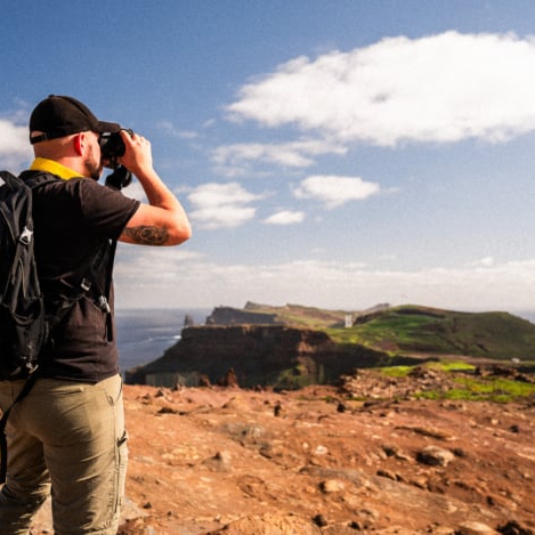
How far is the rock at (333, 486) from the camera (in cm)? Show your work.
Edges: (319, 487), (344, 485)
Actual size ≈ 35.0 cm
Size in pixels = sqrt((344 - 319)^2 + (487 - 485)^2) = 25 px
Focal length ≈ 470 px
Depth = focal length * actual size / size in pixels = 470 * 35.0 / 25 = 658.0 cm
